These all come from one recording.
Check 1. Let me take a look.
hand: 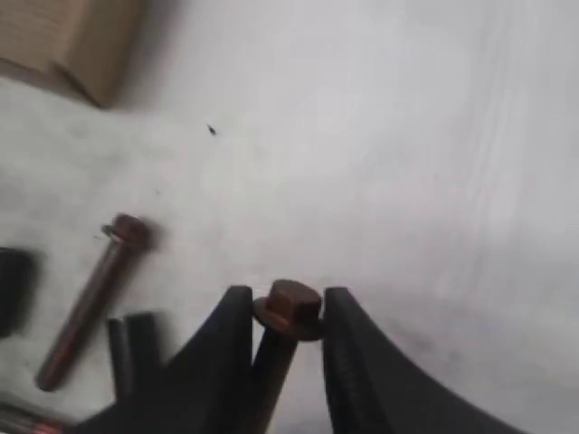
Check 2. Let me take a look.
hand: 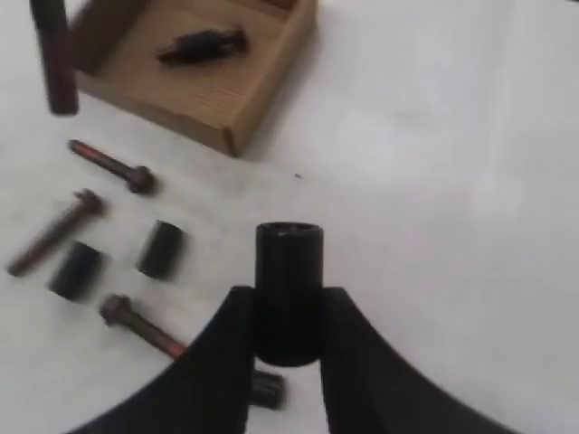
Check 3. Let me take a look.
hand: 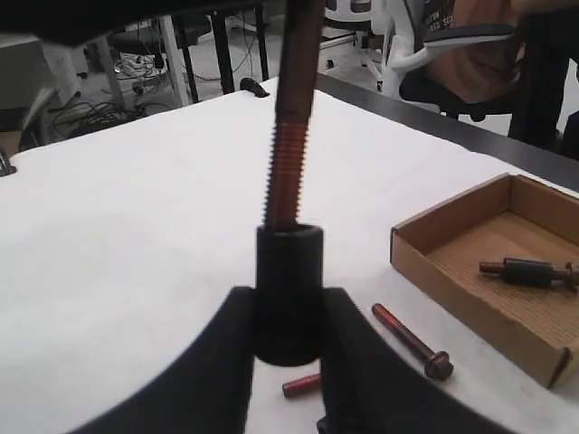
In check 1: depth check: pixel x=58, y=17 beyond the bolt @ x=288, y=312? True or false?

true

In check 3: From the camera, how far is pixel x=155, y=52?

255.1 centimetres

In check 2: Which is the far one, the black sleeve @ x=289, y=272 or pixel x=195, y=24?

pixel x=195, y=24

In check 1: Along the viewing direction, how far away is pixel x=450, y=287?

19.3 centimetres

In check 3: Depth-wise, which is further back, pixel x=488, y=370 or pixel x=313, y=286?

pixel x=488, y=370

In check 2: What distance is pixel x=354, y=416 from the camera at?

7.6 centimetres

